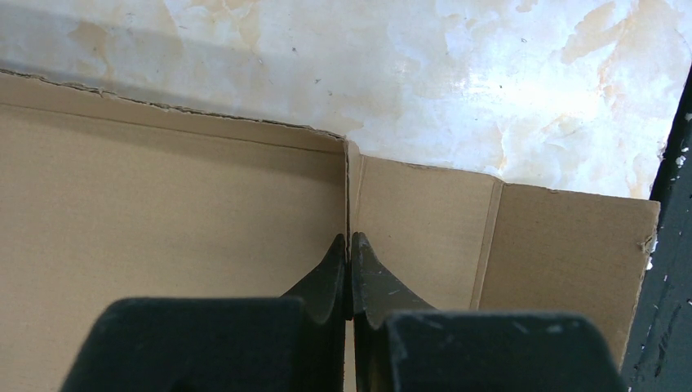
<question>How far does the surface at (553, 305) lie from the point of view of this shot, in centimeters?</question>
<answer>12.8 centimeters</answer>
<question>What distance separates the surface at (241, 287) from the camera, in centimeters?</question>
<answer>17.4 centimeters</answer>
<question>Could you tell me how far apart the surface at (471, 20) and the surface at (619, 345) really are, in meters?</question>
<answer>0.137 meters</answer>
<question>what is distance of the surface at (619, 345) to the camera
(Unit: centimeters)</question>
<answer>10.8 centimeters</answer>
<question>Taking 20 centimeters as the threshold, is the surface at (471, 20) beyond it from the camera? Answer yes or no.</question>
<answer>No</answer>
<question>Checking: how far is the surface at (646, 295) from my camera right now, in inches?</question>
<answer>6.1 inches</answer>
